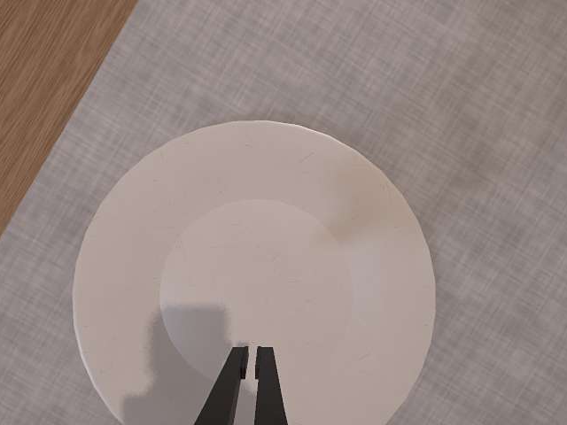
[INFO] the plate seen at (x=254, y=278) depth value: 23.8 cm
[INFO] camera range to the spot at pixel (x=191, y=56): 23.5 cm
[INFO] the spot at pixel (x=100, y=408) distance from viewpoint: 23.8 cm
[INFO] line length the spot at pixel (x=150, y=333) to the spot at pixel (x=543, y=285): 30.0 cm
